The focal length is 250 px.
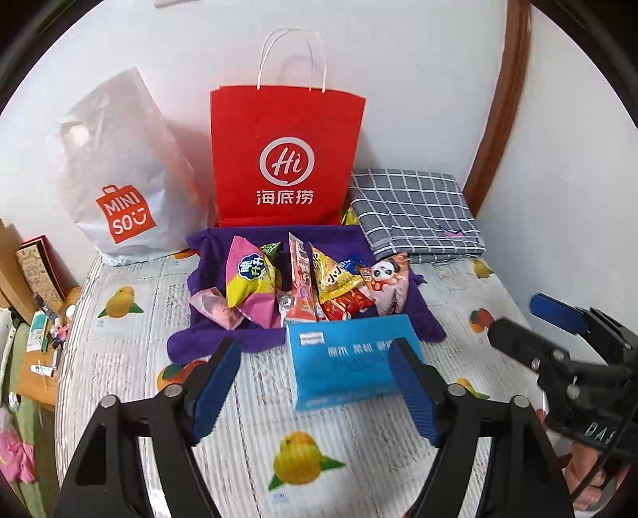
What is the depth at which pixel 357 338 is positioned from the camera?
26.3cm

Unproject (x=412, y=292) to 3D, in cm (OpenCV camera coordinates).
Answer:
(15.4, 2.4, 36.7)

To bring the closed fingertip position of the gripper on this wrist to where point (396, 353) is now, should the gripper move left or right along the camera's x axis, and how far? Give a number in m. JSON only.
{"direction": "right", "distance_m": 0.039}

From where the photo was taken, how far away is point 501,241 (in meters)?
0.572

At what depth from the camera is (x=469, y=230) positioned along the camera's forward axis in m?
0.510

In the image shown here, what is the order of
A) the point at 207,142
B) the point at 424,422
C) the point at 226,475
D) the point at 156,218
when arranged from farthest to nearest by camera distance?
the point at 207,142 > the point at 156,218 > the point at 226,475 > the point at 424,422

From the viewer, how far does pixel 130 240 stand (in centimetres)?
31.5

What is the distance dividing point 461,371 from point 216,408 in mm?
358

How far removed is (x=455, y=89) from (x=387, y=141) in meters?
0.251

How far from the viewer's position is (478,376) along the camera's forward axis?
300mm

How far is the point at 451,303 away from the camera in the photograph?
0.401 metres

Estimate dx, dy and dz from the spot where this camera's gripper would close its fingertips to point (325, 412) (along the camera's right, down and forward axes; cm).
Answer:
(1.2, 12.3, 12.4)

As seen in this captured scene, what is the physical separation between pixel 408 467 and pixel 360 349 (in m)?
0.165

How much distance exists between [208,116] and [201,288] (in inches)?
12.58

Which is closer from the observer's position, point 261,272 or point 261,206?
point 261,272

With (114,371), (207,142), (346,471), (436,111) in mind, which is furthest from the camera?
(436,111)

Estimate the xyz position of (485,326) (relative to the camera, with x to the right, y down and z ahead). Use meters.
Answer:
(0.316, 0.093, 0.369)

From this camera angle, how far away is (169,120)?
1.083ft

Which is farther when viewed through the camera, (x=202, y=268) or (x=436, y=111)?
(x=436, y=111)

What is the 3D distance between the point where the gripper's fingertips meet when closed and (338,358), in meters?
0.126

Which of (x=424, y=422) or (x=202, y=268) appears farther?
(x=202, y=268)

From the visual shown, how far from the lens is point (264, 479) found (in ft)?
0.619

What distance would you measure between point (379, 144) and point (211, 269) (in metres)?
0.442

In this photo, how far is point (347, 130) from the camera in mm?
326

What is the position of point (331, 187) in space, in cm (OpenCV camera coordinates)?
(2.9, -15.2, 39.8)

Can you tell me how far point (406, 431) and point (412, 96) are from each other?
625 mm

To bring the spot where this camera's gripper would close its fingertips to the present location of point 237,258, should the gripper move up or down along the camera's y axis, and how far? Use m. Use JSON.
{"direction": "up", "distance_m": 0.059}
